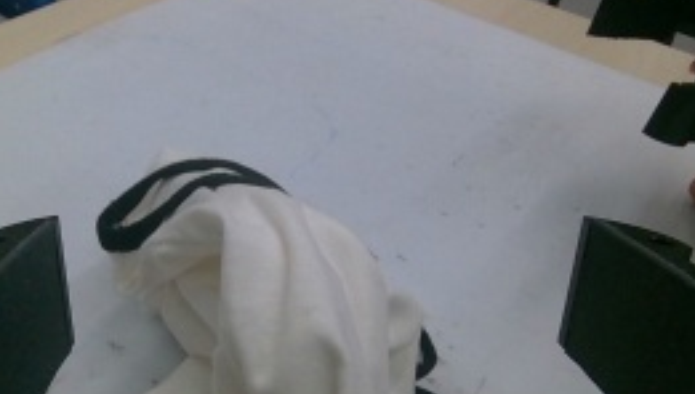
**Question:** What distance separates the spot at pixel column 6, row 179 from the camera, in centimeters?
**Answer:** 28.2 cm

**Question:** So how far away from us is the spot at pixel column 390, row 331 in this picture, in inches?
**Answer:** 7.8 in

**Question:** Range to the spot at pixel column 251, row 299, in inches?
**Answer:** 5.8 in

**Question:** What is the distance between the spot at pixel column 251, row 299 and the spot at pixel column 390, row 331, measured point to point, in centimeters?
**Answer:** 6.8 cm

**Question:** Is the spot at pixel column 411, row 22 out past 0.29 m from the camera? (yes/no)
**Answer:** yes

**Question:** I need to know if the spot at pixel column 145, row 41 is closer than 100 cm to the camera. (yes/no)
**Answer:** yes

